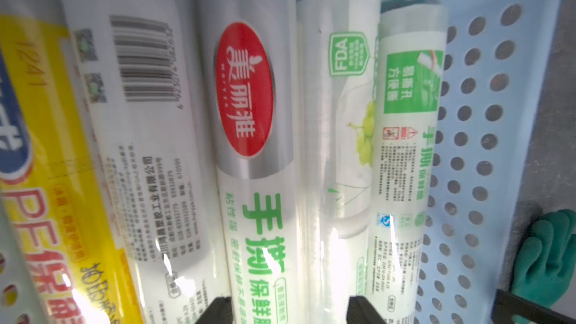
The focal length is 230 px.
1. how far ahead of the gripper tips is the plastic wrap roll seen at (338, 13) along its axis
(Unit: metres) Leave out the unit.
0.066
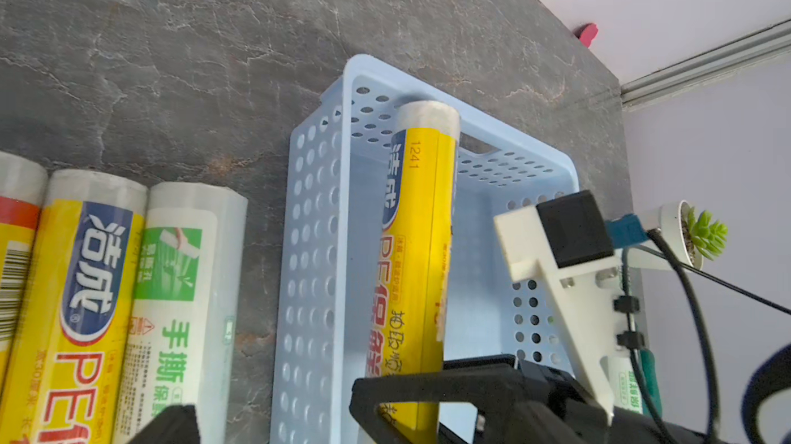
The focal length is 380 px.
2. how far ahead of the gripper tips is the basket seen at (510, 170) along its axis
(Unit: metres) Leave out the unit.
0.243
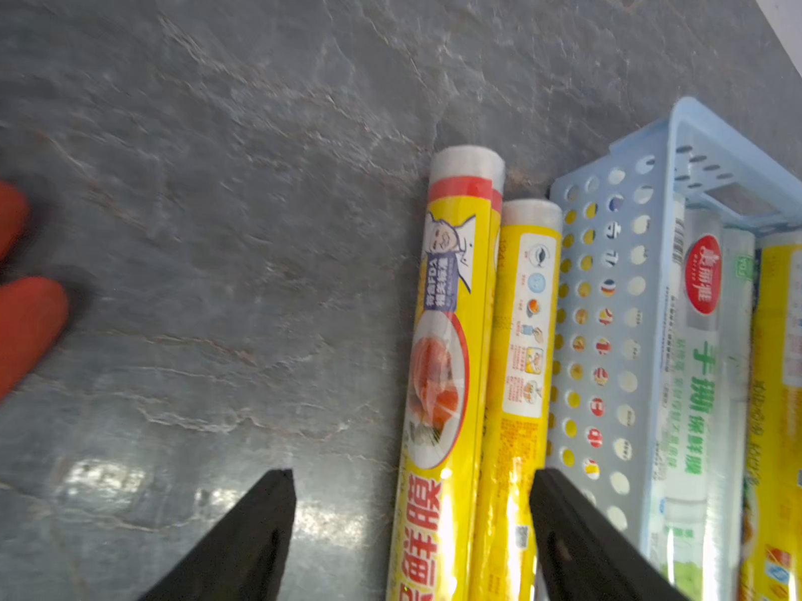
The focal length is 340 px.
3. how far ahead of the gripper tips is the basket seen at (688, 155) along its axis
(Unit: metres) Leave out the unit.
0.145
